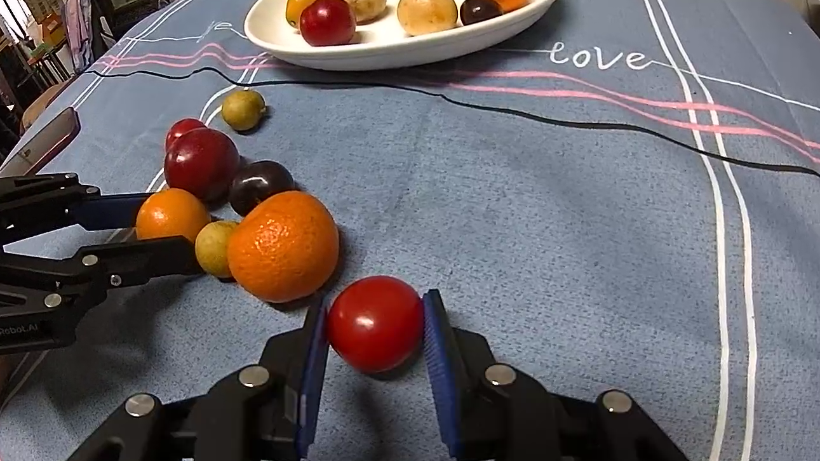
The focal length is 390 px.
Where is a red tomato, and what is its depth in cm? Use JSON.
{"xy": [374, 325], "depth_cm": 10.7}
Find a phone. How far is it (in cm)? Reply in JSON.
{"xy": [47, 141], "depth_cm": 33.2}
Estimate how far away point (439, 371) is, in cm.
8.5
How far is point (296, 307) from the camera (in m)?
0.15
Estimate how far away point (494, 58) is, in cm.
22.4
